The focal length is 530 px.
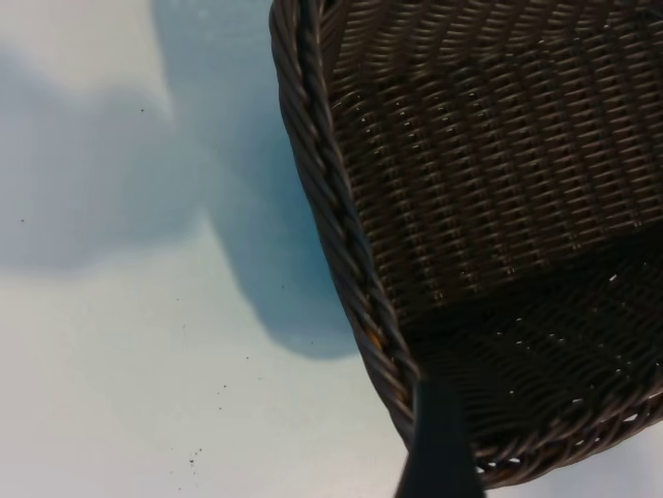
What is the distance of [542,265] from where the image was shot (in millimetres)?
317

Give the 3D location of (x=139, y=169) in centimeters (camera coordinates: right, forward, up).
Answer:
(-10.3, 28.0, 3.4)

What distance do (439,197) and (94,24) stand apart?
20.5 centimetres

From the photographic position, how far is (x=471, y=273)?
0.31m

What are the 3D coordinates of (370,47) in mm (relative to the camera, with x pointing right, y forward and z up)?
(17, 274, 96)

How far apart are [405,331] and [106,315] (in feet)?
0.51

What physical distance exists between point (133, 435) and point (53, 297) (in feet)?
0.25

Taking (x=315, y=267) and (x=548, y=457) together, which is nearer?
(x=548, y=457)

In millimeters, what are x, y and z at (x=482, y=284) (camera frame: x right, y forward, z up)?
(82, 307, -28)

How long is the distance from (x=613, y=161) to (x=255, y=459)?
272 millimetres

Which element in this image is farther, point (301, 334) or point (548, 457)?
point (301, 334)

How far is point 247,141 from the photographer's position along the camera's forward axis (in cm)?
29.8

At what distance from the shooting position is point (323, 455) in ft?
0.95

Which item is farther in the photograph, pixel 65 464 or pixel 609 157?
pixel 609 157

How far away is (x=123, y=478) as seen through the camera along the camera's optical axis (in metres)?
0.26

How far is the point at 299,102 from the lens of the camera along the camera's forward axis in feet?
0.65

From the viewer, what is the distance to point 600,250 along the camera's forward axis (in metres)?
0.33

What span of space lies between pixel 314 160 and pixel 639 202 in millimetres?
238

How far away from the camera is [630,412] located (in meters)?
0.22

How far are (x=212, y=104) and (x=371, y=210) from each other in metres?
0.10

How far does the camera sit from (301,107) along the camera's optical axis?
198mm
